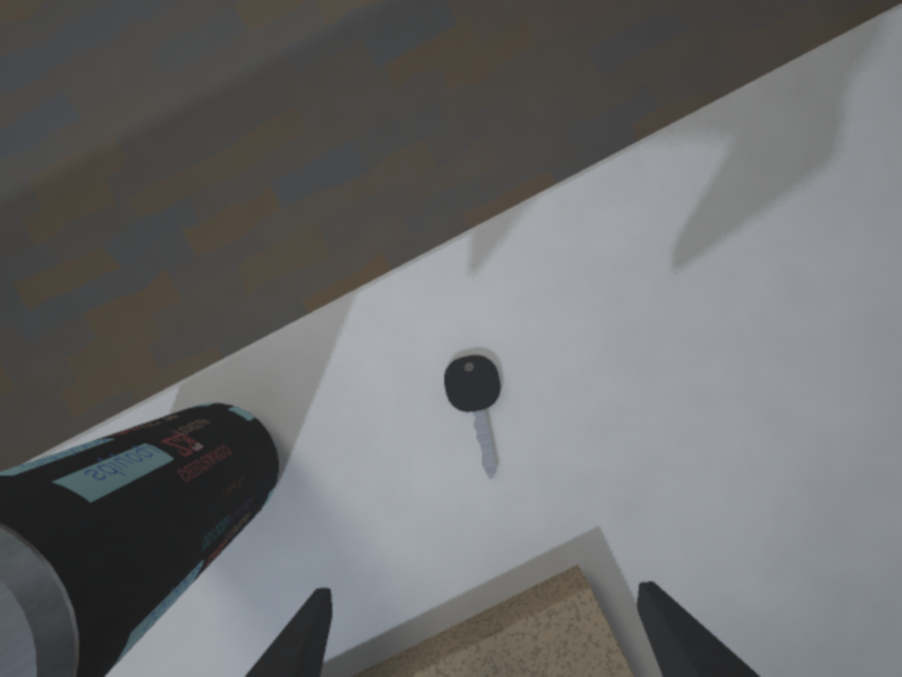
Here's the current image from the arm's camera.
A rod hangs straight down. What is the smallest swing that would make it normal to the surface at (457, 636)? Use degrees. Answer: 90
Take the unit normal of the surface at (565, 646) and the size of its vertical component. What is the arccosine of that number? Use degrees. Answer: 0
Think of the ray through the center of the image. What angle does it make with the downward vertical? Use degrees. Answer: 2
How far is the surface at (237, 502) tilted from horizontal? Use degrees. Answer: 90
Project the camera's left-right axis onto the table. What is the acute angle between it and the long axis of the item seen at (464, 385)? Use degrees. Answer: 79
